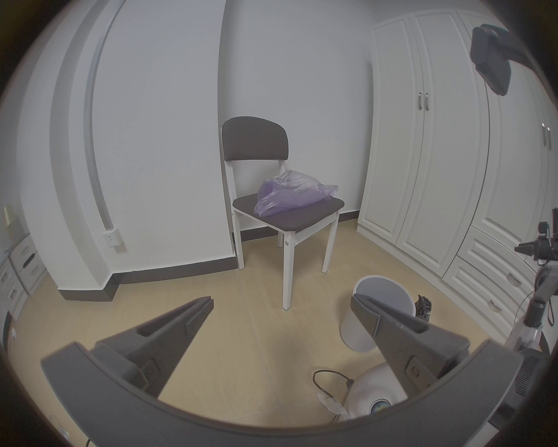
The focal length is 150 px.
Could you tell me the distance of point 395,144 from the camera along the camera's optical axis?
769mm

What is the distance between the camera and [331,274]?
0.826 metres

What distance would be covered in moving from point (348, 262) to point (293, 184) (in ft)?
2.103

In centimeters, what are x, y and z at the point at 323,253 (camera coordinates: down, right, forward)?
(20.1, 31.3, 100.2)

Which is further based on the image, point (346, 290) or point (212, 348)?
point (346, 290)

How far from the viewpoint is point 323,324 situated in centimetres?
56.0

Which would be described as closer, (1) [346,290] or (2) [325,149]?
(1) [346,290]

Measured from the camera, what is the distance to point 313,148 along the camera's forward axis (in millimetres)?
1029

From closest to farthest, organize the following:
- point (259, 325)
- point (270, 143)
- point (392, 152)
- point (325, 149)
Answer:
point (259, 325) < point (270, 143) < point (392, 152) < point (325, 149)

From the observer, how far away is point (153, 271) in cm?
68.1

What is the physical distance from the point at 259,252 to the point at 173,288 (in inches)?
22.75

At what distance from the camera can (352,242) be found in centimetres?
112.6

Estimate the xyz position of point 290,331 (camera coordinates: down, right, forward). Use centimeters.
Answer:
(43.7, 4.9, 54.1)

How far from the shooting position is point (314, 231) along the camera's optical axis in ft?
1.828

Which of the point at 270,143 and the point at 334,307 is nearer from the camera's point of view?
the point at 334,307

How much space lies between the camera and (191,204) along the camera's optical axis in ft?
2.092

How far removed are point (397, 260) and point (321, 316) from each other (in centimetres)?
75.4

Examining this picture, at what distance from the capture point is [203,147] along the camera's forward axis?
0.558 metres

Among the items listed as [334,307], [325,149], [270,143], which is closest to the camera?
[334,307]

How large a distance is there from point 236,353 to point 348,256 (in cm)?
87.5

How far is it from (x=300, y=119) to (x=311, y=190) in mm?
655

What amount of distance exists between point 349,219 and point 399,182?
71.2 cm

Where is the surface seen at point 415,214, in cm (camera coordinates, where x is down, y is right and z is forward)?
(-6.7, 86.6, 74.8)
